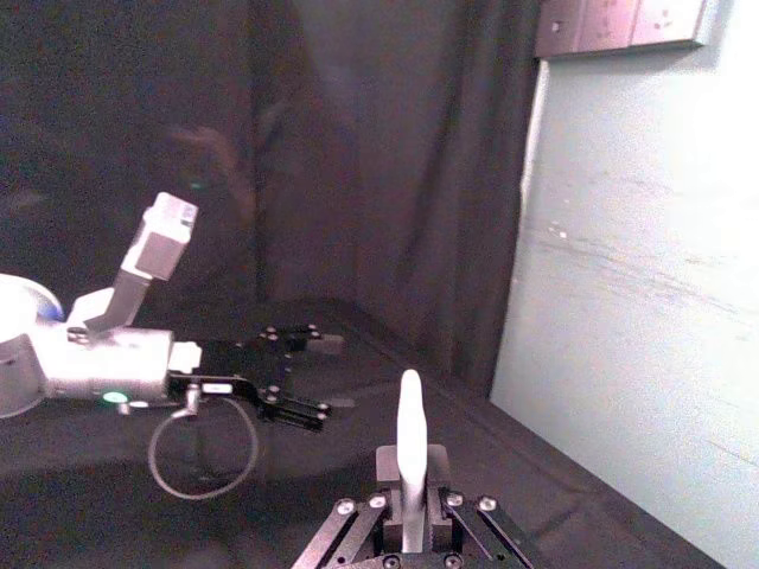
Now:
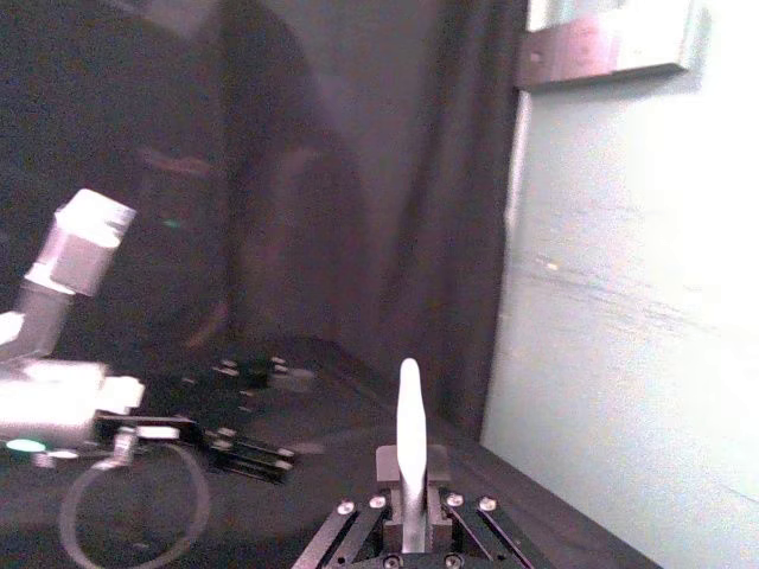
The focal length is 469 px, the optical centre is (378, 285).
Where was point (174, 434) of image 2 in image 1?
[230, 389]
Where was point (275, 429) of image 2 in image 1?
[312, 385]
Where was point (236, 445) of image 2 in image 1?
[282, 399]
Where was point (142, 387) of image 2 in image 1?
[201, 349]
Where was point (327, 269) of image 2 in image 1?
[349, 236]
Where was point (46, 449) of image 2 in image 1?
[128, 401]
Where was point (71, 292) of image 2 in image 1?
[151, 277]
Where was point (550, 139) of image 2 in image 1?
[567, 110]
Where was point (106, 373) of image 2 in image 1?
[173, 339]
